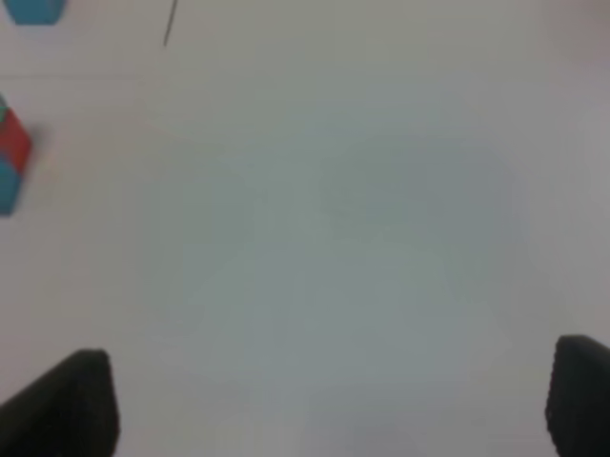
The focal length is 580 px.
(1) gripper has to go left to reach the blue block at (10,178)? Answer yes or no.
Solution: Yes
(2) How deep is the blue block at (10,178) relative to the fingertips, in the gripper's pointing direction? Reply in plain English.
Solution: Projected onto the approach axis, the distance from the fingertips to the blue block at (10,178) comes to 0.348m.
